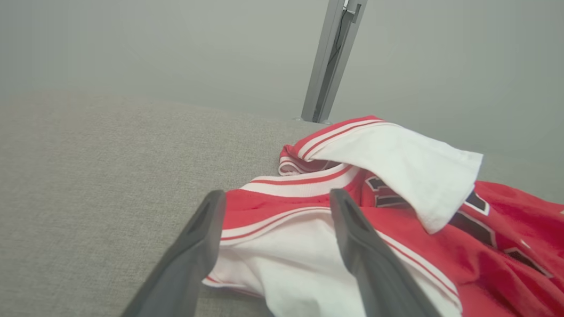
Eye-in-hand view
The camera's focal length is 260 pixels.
**Question:** With the point at (305, 252) as zero, what's the depth of the point at (516, 42)?
(A) 24.1 centimetres
(B) 43.8 centimetres
**Answer:** (B) 43.8 centimetres

**Question:** Camera-to-point at (531, 181) range?
(A) 14.4 centimetres
(B) 34.5 centimetres
(C) 22.3 centimetres
**Answer:** (B) 34.5 centimetres

**Question:** Can you measure the point at (305, 252) to the point at (61, 25)?
(A) 71.5 centimetres
(B) 127.1 centimetres
**Answer:** (A) 71.5 centimetres

**Question:** Check the photo: how much farther is the point at (316, 57) than the point at (204, 134)?
(A) 30.3 centimetres
(B) 8.5 centimetres
(C) 16.1 centimetres
**Answer:** (A) 30.3 centimetres

**Question:** Is it the case that the point at (61, 25) lies farther from the camera than the point at (525, 157)?
(A) No
(B) Yes
**Answer:** (A) No

